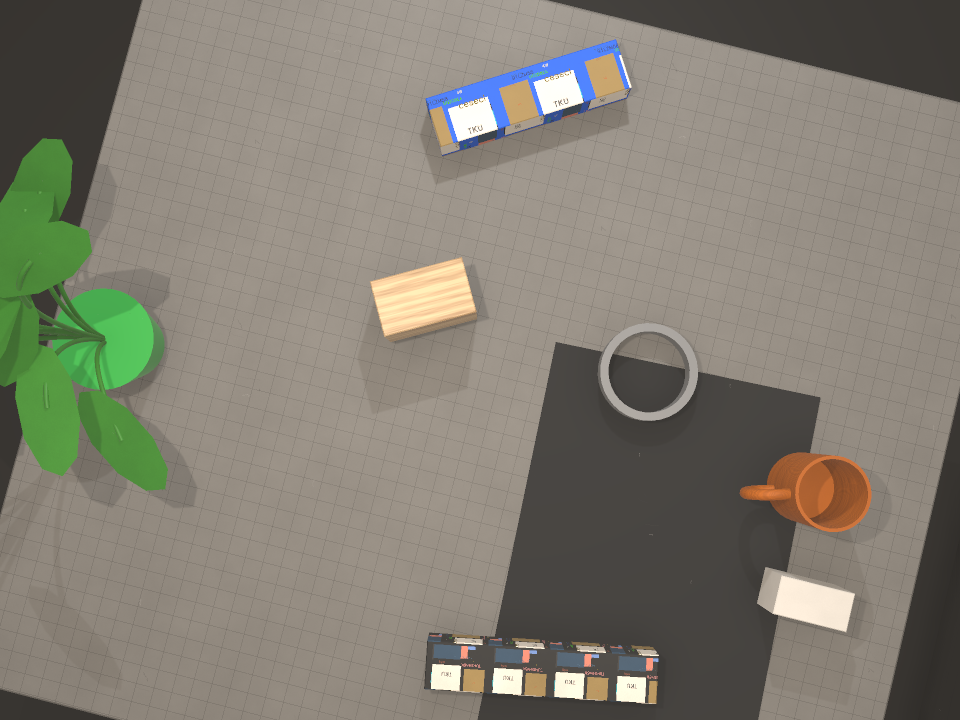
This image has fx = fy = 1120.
Estimate how far from the lens the mug at (821, 491) is.
1.057m.
What's the range from the camera to pixel (155, 86)?
1.086m.
Camera distance of the box at (806, 599)?
0.997m.
